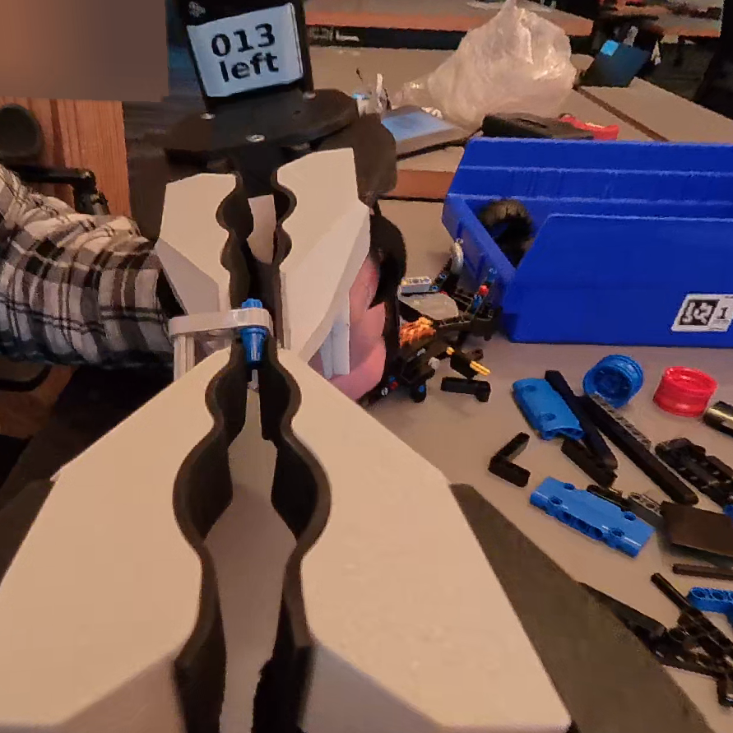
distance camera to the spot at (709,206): 705 mm.
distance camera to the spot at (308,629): 71 mm.
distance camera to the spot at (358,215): 192 mm.
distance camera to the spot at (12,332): 394 mm.
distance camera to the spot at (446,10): 1955 mm.
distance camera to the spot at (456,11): 1974 mm.
